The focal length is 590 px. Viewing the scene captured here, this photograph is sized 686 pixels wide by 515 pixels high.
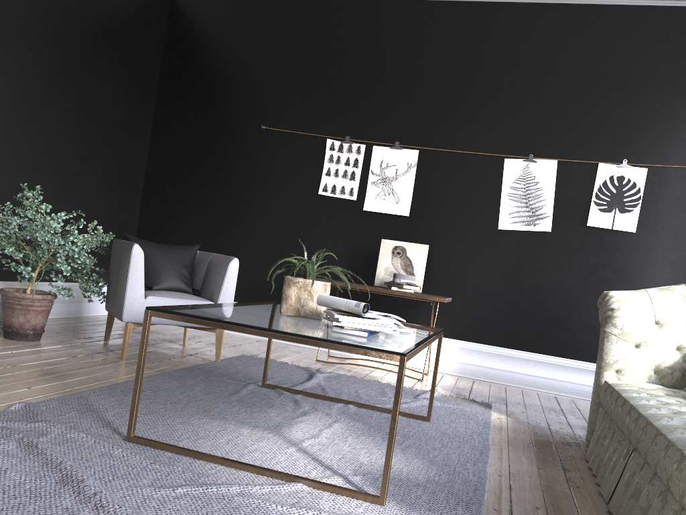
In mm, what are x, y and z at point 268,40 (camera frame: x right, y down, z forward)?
(-769, -2375, 6170)

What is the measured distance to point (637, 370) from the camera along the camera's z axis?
342 centimetres

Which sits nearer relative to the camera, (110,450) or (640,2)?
(110,450)

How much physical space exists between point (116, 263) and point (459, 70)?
3573mm

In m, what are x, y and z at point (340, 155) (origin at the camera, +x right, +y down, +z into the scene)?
(-0.02, -1.13, 5.92)

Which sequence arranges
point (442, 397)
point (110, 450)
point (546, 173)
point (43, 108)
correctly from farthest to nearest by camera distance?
point (546, 173)
point (43, 108)
point (442, 397)
point (110, 450)

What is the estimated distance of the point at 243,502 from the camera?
6.59 feet

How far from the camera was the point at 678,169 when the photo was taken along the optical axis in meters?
5.14

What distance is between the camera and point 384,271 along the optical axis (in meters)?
5.46

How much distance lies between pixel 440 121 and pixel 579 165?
1328 millimetres

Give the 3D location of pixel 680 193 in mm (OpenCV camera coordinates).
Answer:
(2917, -655, 5126)

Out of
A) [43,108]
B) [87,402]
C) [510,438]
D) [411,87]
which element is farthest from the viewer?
[411,87]

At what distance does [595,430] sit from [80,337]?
147 inches

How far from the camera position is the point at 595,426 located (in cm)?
341

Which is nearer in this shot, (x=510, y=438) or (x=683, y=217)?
(x=510, y=438)

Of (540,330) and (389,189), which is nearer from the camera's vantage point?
(540,330)

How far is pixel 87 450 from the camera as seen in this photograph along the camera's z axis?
2277 mm

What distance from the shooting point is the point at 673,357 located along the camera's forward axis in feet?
11.1

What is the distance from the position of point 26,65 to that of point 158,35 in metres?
1.91

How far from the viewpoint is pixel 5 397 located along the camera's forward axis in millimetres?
2807

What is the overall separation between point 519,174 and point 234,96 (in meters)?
3.02

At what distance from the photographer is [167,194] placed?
252 inches

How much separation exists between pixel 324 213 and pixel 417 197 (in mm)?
943
